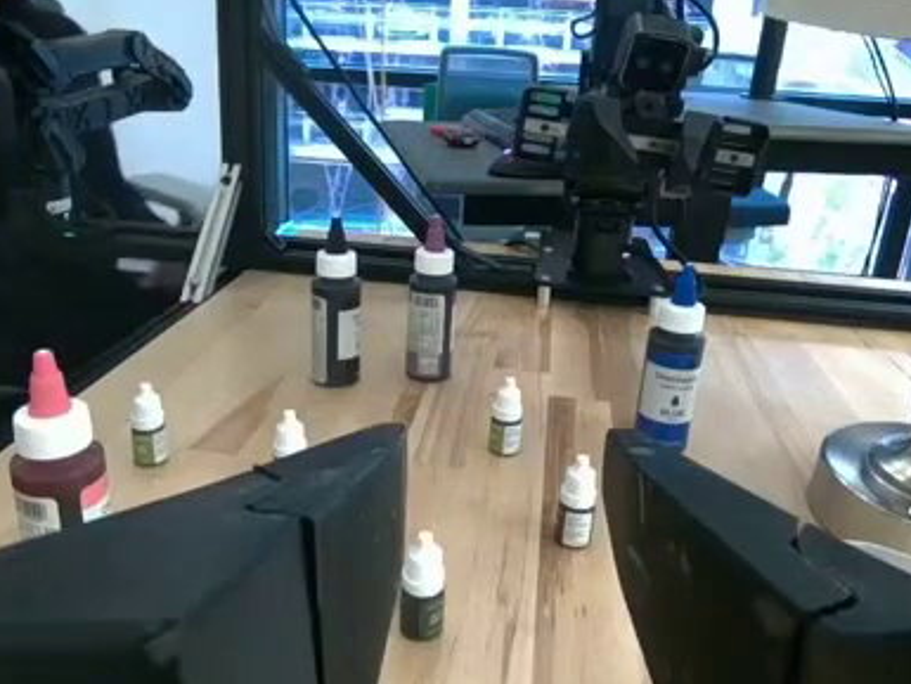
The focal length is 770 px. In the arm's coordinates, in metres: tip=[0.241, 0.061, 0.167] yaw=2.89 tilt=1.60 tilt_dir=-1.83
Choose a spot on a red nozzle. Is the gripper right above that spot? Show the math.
Red nozzle: at (46, 382)
Where the gripper would land: below the image
Error right in the image ≈ -0.160 m
Error up in the image ≈ 0.172 m
Image right, in the arm's axes = (cos(yaw), sin(yaw)) = (cos(2.89), sin(2.89)) = (-0.969, 0.249)
Image up, in the arm's axes = (-sin(yaw), cos(yaw)) = (-0.249, -0.969)
Move = error right × image right + error up × image up = -0.160 × (-0.969, 0.249) + 0.172 × (-0.249, -0.969) = (0.112, -0.207) m
New position = tip + move = (0.241, 0.061) + (0.112, -0.207) = (0.353, -0.146) m
Distance to move = √(0.112² + (-0.207)²) = 0.235 m
Lined up (within 0.02 m)? 0.235 ≥ 0.02, so no
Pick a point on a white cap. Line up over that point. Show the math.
White cap: at (424, 557)
Where the gripper would land: below the image
Error right in the image ≈ -0.014 m
Error up in the image ≈ 0.170 m
Image right, in the arm's axes = (cos(yaw), sin(yaw)) = (cos(2.89), sin(2.89)) = (-0.969, 0.249)
Image up, in the arm's axes = (-sin(yaw), cos(yaw)) = (-0.249, -0.969)
Move = error right × image right + error up × image up = -0.014 × (-0.969, 0.249) + 0.170 × (-0.249, -0.969) = (-0.029, -0.168) m
New position = tip + move = (0.241, 0.061) + (-0.029, -0.168) = (0.212, -0.107) m
Distance to move = √((-0.029)² + (-0.168)²) = 0.170 m
Lined up before moving (within 0.02 m)? 0.170 ≥ 0.02, so no
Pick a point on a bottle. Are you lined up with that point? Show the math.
Bottle: at (57, 467)
Where the gripper would land: below the image
Error right in the image ≈ -0.157 m
Error up in the image ≈ 0.165 m
Image right, in the arm's axes = (cos(yaw), sin(yaw)) = (cos(2.89), sin(2.89)) = (-0.969, 0.249)
Image up, in the arm's axes = (-sin(yaw), cos(yaw)) = (-0.249, -0.969)
Move = error right × image right + error up × image up = -0.157 × (-0.969, 0.249) + 0.165 × (-0.249, -0.969) = (0.111, -0.199) m
New position = tip + move = (0.241, 0.061) + (0.111, -0.199) = (0.352, -0.138) m
Distance to move = √(0.111² + (-0.199)²) = 0.228 m
Lined up (within 0.02 m)? 0.228 ≥ 0.02, so no
